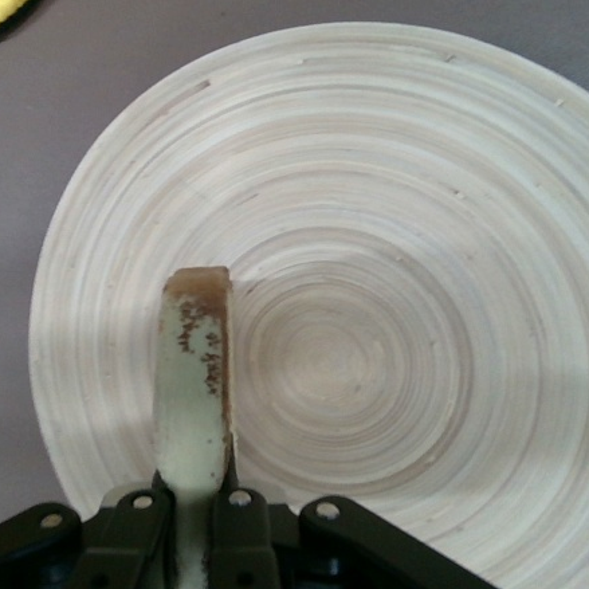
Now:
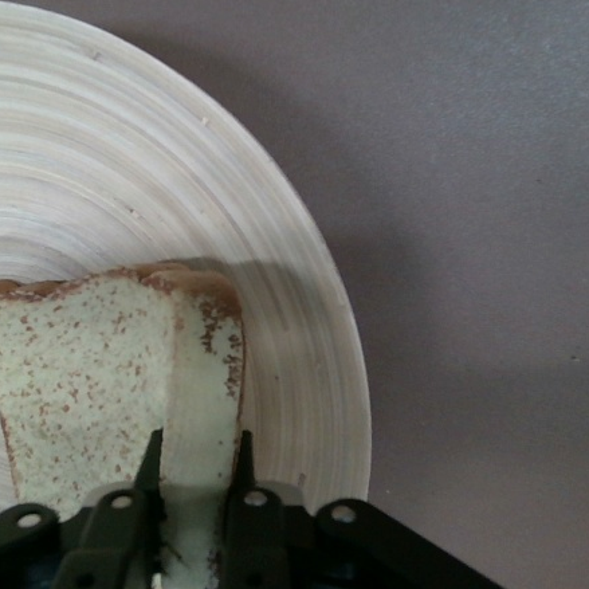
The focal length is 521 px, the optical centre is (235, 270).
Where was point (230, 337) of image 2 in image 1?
moved
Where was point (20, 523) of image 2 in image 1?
on the gripper
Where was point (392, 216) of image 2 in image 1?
out of view
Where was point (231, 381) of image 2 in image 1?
moved
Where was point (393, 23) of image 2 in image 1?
out of view
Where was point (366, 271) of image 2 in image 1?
out of view
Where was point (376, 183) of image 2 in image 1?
out of view
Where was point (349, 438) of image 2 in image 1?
out of view
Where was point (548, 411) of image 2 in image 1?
out of view
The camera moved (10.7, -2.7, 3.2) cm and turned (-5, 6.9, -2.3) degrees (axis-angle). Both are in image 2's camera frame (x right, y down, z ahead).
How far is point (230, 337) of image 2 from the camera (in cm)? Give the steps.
Same point in image 1: it moved, so can't triangulate
Estimated depth ≈ 11.9 cm
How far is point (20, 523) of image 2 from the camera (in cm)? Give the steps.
Same point in image 1: it moves with the camera, so can't triangulate
Estimated depth ≈ 10.7 cm
